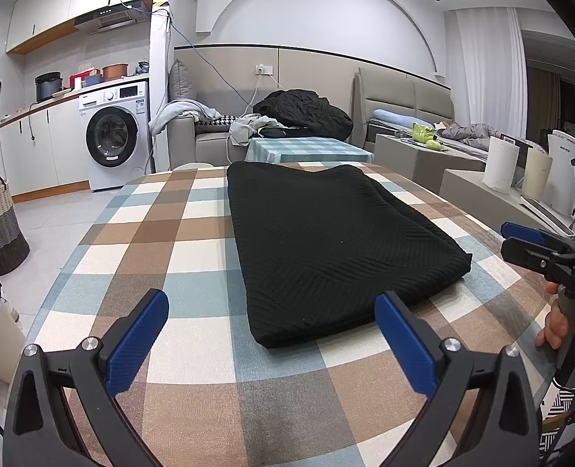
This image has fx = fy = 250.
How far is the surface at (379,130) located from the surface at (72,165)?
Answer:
3.72 metres.
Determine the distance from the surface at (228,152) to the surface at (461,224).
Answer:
1.77 metres.
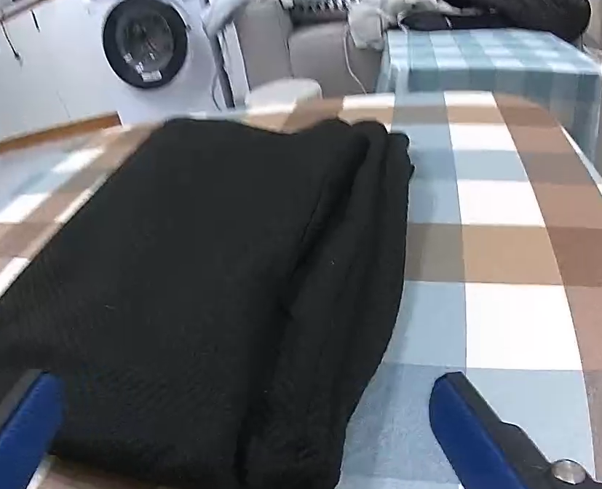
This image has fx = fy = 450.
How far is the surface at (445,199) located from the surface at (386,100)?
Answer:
0.28 metres.
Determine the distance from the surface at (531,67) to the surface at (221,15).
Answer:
1.33 metres.
